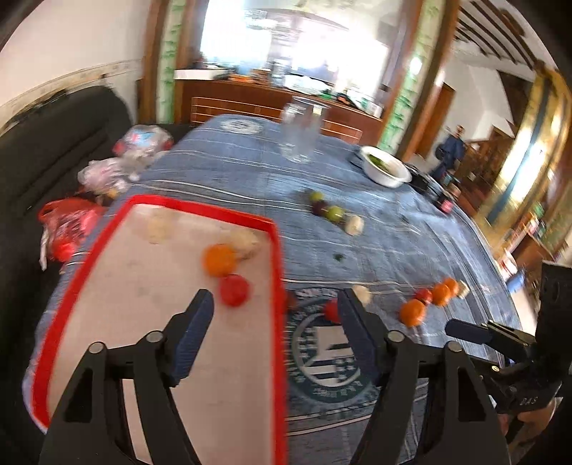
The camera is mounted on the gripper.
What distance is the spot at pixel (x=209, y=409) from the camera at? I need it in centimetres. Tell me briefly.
Close to 13.1 centimeters.

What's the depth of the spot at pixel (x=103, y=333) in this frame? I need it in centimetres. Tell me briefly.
Somewhere near 14.1 centimeters.

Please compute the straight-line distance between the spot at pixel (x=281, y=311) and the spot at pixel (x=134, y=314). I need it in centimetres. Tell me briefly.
14.3 centimeters

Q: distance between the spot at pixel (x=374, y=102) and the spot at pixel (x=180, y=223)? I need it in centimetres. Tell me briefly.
Approximately 132.1 centimeters.

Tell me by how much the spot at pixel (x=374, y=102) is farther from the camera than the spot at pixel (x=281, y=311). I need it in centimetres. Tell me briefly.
The spot at pixel (x=374, y=102) is farther by 86.0 centimeters.

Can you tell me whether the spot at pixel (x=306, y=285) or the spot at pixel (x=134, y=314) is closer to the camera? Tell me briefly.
That's the spot at pixel (x=134, y=314).

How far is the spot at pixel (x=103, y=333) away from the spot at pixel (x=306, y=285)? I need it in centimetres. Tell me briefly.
Approximately 22.8 centimeters.

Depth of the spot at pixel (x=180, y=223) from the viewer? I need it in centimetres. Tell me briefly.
That's 27.1 centimeters.

